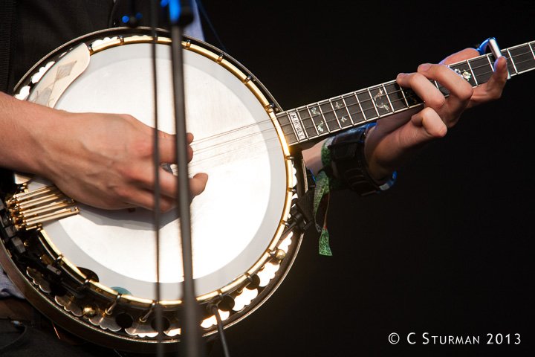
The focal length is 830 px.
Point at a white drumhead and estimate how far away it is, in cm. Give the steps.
Position in the image: (215, 155)
Edge pixels: (180, 295), (184, 52)
Size in the image = sqrt((184 - 180)**2 + (295 - 52)**2) = 243 px
Actual size ~ 26.5 cm
Depth = focal length * actual size / size in the image = 830 * 26.5 / 243 = 90.5 cm
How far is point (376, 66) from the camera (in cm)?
134.1
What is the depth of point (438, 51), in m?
1.354
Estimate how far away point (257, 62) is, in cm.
130.4
